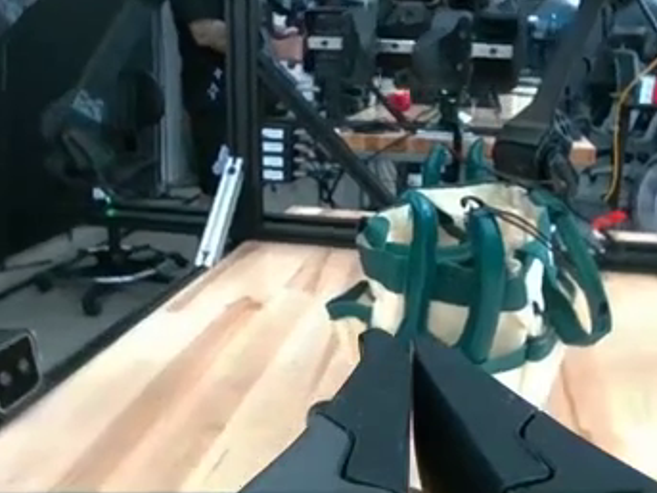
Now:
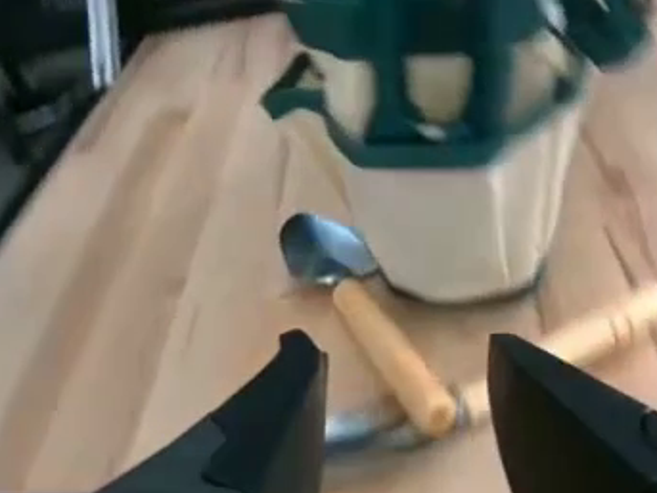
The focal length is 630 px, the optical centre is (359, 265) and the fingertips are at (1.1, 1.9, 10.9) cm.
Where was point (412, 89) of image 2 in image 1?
[430, 320]
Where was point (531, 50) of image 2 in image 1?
[513, 316]
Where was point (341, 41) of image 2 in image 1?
[391, 279]
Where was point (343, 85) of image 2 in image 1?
[387, 307]
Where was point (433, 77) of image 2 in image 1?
[444, 316]
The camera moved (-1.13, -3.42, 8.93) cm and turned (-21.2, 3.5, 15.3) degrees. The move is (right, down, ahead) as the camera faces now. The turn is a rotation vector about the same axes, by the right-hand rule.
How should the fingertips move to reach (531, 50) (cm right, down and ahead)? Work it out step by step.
Match in image 1: (513, 316)
Lens distortion: small
Corrected for the turn = (513, 316) rotated by (21.2, -3.5, -15.3) degrees = (456, 41)
Disparity in x = 456 - 531 = -75 px
Pixels from centre = 456 - 359 = 97 px
Depth = (focal length * move right - pixels from centre * move ahead) / disparity = (630 * (-1.13) - 97 * 8.93) / (-75) = (-711.9 - 866.21) / (-75) = -1578.11 / (-75) = 21.0 cm
Right of the camera = (x - centre x) * depth / focal length = (531 - 359) * 21.0 / 630 = 5.7 cm
Down from the camera = (y - centre y) * depth / focal length = (50 - 265) * 21.0 / 630 = -7.2 cm
Offset = (right, down, depth) - fingertips = (5.7, -7.2, 21.0) - (1.1, 1.9, 10.9) = (4.6, -9.1, 10.1) cm
If I closed now, would that point be between the fingertips? no
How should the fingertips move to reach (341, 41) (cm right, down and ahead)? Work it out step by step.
Match in image 1: (391, 279)
Lens distortion: small
Corrected for the turn = (391, 279) rotated by (21.2, -3.5, -15.3) degrees = (323, 35)
Disparity in x = 323 - 341 = -18 px
Pixels from centre = 323 - 359 = -36 px
Depth = (focal length * move right - pixels from centre * move ahead) / disparity = (630 * (-1.13) - (-36) * 8.93) / (-18) = (-711.9 - (-321.48)) / (-18) = -390.42 / (-18) = 21.7 cm
Right of the camera = (x - centre x) * depth / focal length = (341 - 359) * 21.7 / 630 = -0.6 cm
Down from the camera = (y - centre y) * depth / focal length = (41 - 265) * 21.7 / 630 = -7.7 cm
Offset = (right, down, depth) - fingertips = (-0.6, -7.7, 21.7) - (1.1, 1.9, 10.9) = (-1.7, -9.6, 10.8) cm
If I closed now, would that point be between the fingertips? no
